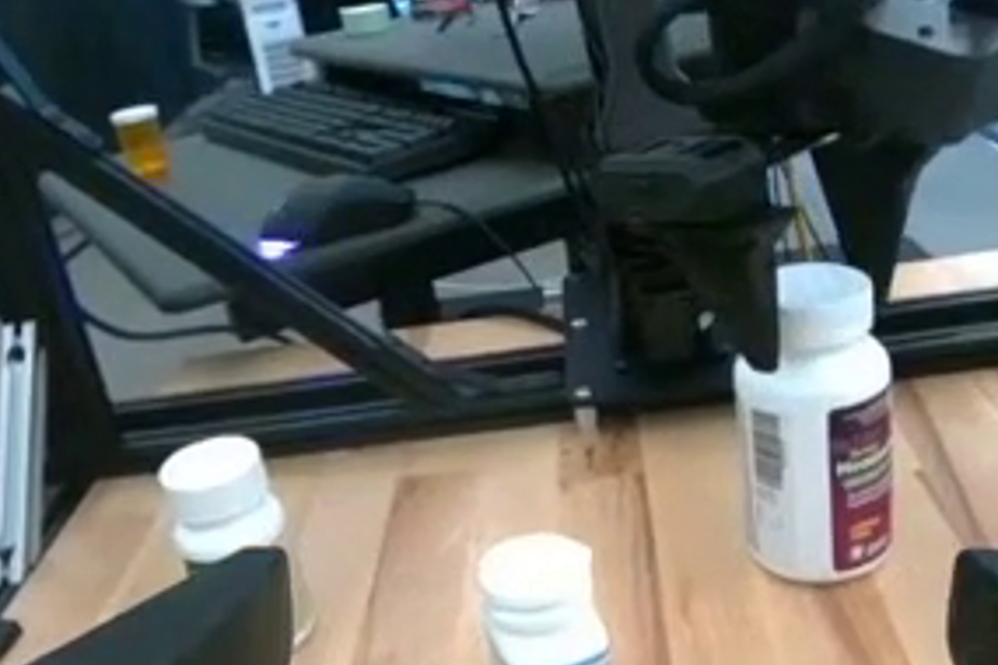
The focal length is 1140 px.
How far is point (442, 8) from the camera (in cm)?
134.2
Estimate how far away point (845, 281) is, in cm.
46.3
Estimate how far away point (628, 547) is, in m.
0.547
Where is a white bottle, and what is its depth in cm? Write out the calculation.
Position in the image: (810, 404)
Edge pixels: (814, 264), (814, 582)
Size in pixels = 582 - 264 = 318 px
True size ~ 13.8 cm
Distance from the camera = focal length * true size / size in pixels = 1140 * 13.8 / 318 = 49.5 cm
